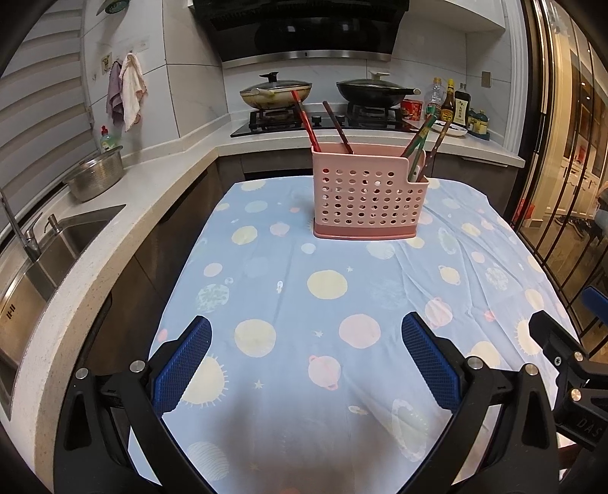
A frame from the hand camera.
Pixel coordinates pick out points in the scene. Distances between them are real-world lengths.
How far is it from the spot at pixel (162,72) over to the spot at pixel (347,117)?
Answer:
81.0cm
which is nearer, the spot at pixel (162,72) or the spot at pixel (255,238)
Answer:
The spot at pixel (255,238)
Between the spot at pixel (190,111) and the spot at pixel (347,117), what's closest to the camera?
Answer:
The spot at pixel (190,111)
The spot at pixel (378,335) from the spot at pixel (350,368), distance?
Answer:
5.3cm
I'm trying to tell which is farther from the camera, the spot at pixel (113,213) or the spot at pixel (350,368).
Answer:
The spot at pixel (113,213)
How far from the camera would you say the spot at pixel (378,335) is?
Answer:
24.9cm
